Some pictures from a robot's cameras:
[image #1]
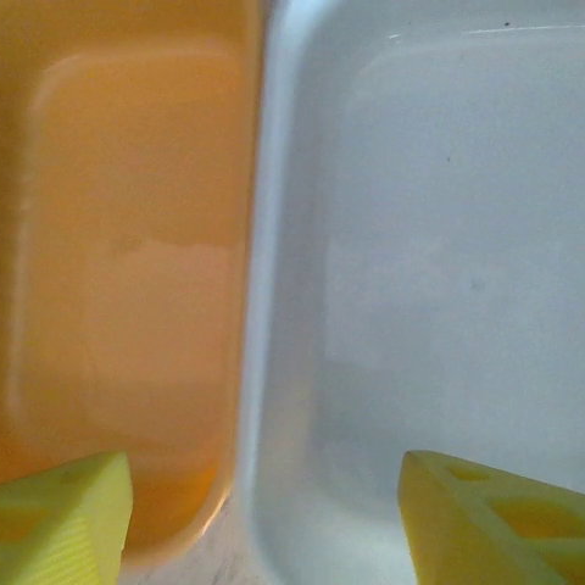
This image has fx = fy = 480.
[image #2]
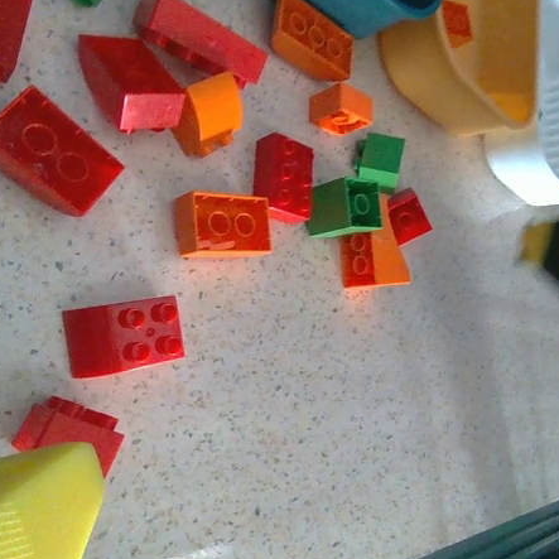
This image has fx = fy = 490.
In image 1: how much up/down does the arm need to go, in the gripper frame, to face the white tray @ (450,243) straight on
Up: 0.4cm.

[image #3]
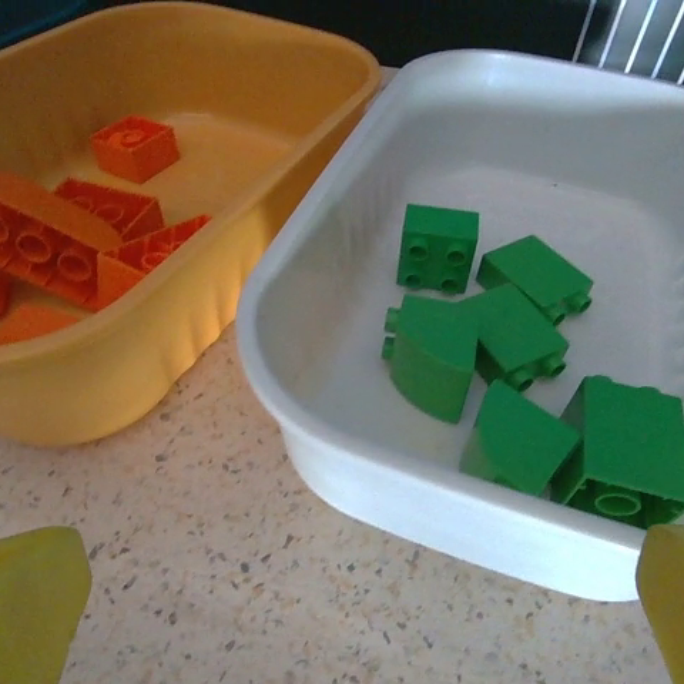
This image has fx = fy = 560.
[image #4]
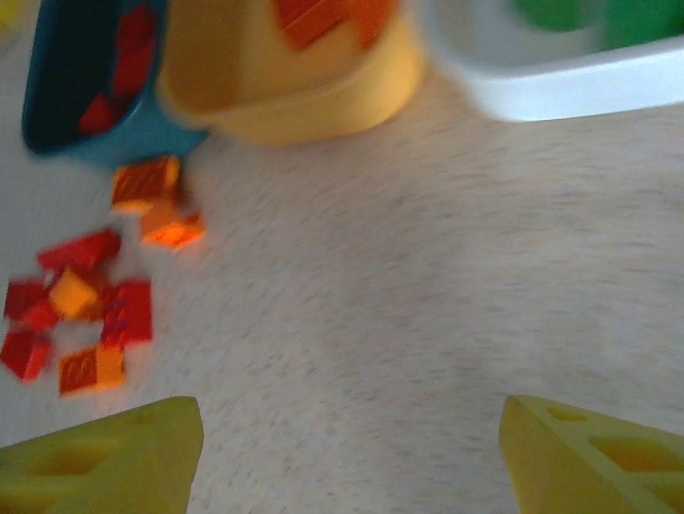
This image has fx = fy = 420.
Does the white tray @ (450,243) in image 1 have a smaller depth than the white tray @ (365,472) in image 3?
No.

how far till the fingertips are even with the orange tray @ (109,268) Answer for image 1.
15.7cm.

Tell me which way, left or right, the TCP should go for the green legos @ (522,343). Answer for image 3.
Right.

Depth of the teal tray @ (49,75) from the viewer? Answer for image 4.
34.5cm.

